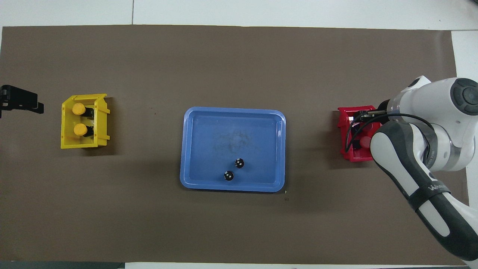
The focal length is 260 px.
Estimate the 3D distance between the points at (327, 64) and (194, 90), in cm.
46.8
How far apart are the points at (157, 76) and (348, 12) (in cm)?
71.4
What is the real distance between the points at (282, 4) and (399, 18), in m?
0.421
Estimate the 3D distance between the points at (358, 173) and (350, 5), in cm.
59.2
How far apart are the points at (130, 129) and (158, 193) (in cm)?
23.4
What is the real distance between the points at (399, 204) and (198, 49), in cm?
84.8
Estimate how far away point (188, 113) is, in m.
0.842
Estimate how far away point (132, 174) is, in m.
0.840
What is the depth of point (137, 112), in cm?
86.7
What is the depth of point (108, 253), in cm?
81.0
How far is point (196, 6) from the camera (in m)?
0.913
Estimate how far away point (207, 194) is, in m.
0.841
